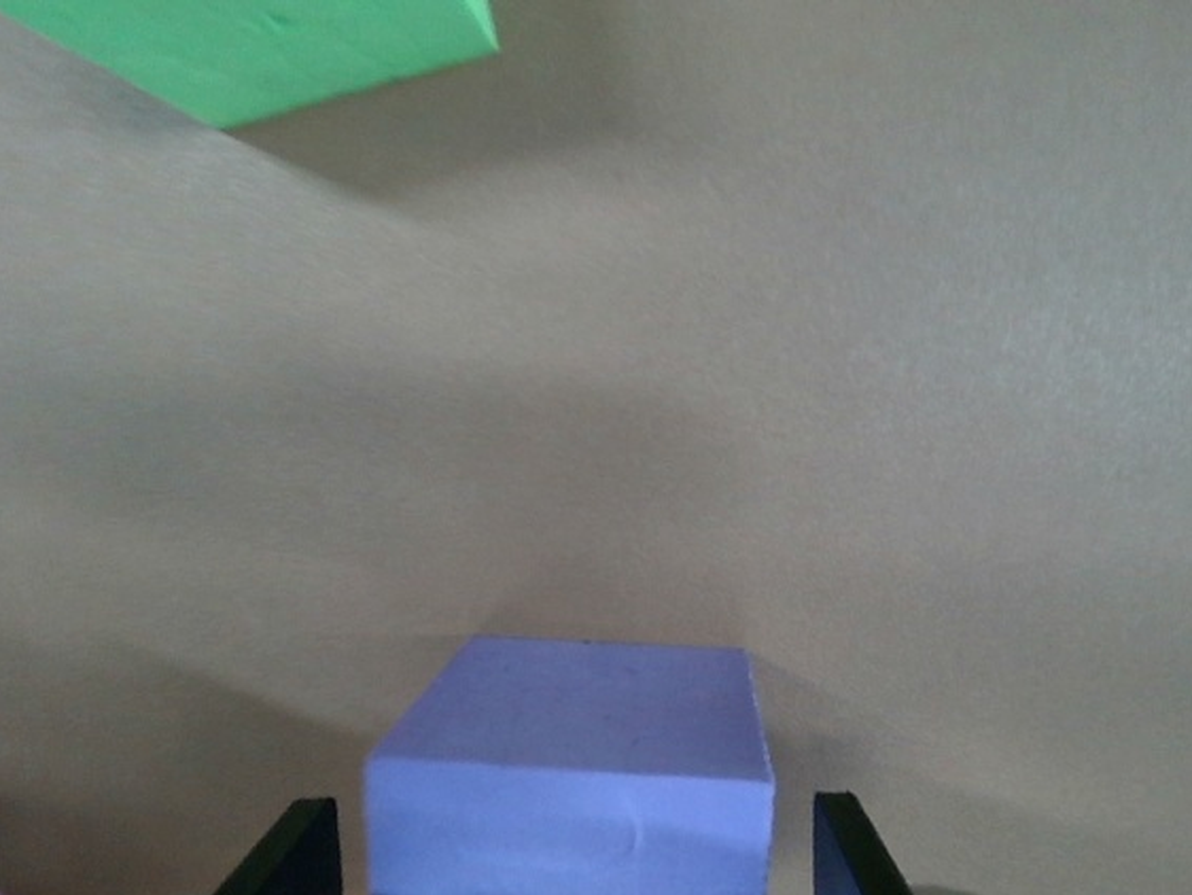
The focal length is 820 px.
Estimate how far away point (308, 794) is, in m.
0.18
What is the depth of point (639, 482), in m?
0.17
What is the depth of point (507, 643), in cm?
17.2
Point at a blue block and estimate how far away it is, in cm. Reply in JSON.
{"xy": [571, 794], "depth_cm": 11.7}
